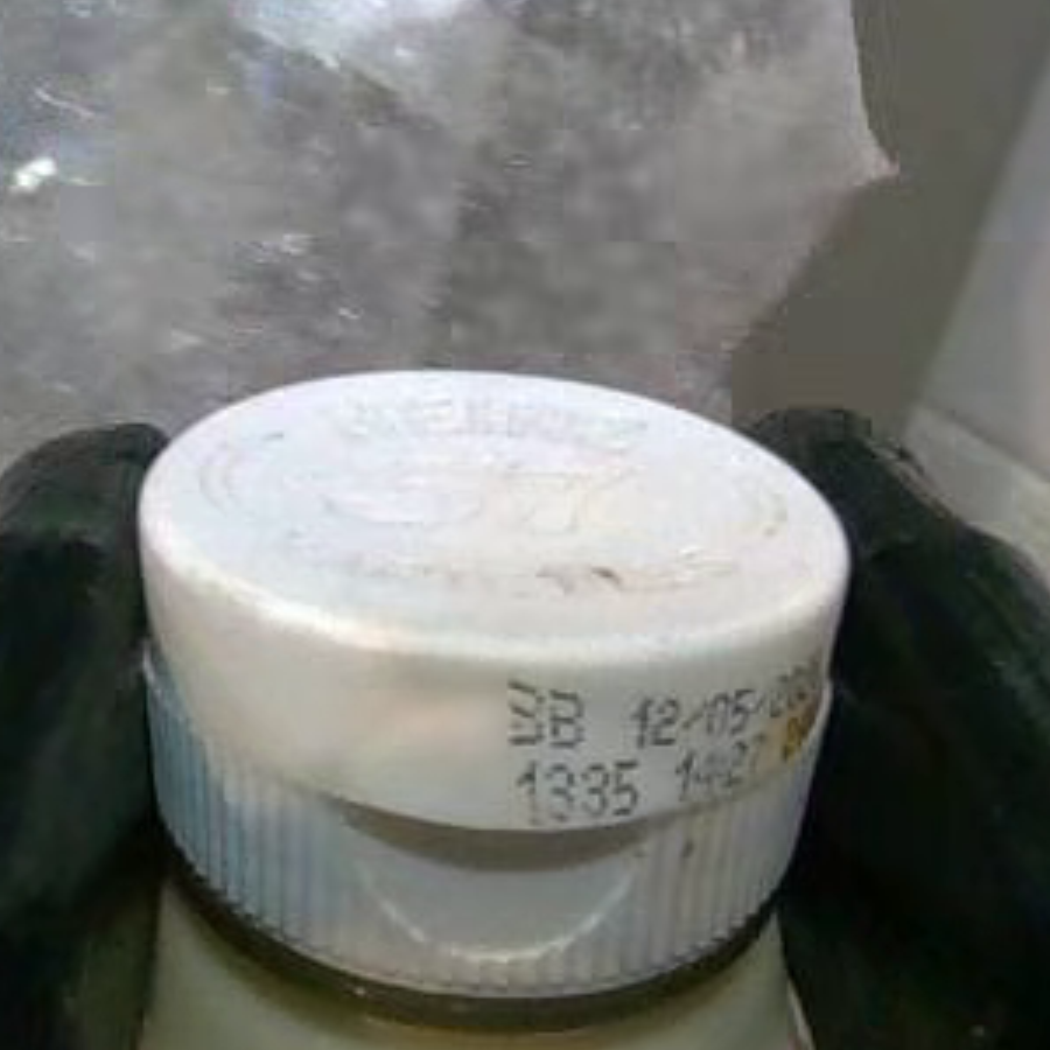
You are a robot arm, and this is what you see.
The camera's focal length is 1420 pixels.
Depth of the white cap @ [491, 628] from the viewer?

It's roughly 6.0 centimetres from the lens.

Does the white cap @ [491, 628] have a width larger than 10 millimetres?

Yes

